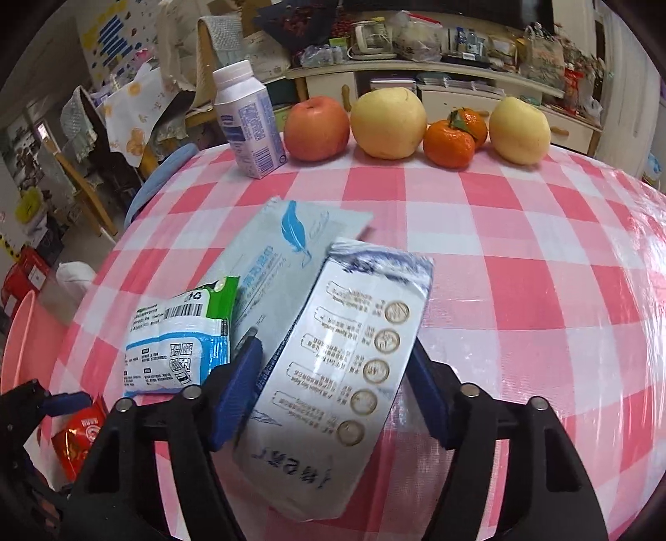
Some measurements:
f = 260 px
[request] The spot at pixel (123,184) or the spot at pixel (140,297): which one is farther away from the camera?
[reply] The spot at pixel (123,184) is further.
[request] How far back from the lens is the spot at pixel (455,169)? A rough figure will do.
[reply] Estimated at 9 in.
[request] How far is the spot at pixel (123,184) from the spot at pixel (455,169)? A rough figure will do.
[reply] ~70 in
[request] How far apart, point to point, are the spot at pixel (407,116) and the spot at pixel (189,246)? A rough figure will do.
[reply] About 9 in, straight-line.
